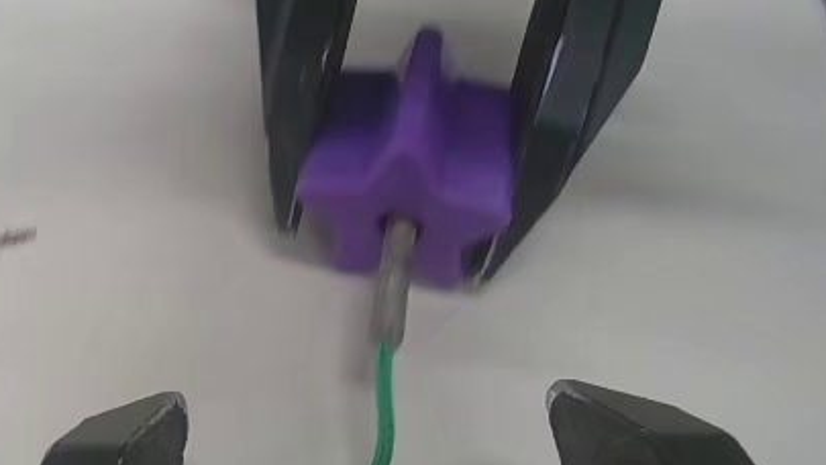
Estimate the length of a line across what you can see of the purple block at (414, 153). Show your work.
Actual span ~ 3.0 cm
Edges: (318, 138), (512, 169)
Apparent span = sqrt((512 - 318)**2 + (169 - 138)**2) = 196 px
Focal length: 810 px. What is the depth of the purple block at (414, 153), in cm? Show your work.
Depth = focal length * actual span / apparent span = 810 * 3.0 / 196 = 12.4 cm
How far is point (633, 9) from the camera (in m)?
0.12
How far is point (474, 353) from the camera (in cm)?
13.3
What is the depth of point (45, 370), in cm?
12.6
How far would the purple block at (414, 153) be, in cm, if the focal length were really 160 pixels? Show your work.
Depth = focal length * actual span / apparent span = 160 * 3.0 / 196 = 2.4 cm
